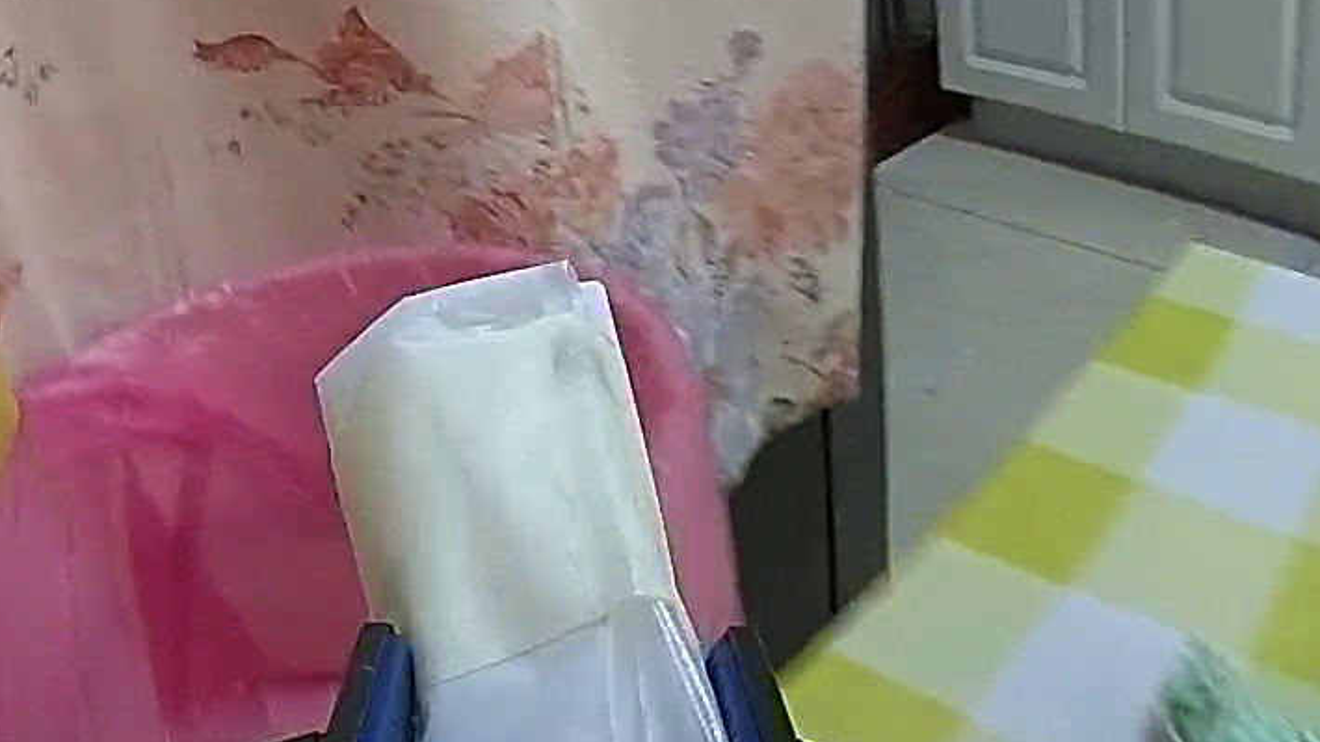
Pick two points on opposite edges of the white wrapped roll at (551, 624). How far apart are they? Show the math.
Real size: about 2.8 cm
Edges: (413, 661), (679, 591)
Size in pixels = sqrt((679 - 413)^2 + (661 - 591)^2) = 275 px
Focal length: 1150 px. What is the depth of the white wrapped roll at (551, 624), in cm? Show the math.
Distance from the camera = focal length * real size / size in pixels = 1150 * 2.8 / 275 = 11.7 cm
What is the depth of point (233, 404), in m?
0.40
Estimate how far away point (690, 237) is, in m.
0.61
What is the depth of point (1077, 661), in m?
0.28
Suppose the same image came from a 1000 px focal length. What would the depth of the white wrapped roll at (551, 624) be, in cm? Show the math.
Distance from the camera = focal length * real size / size in pixels = 1000 * 2.8 / 275 = 10.2 cm
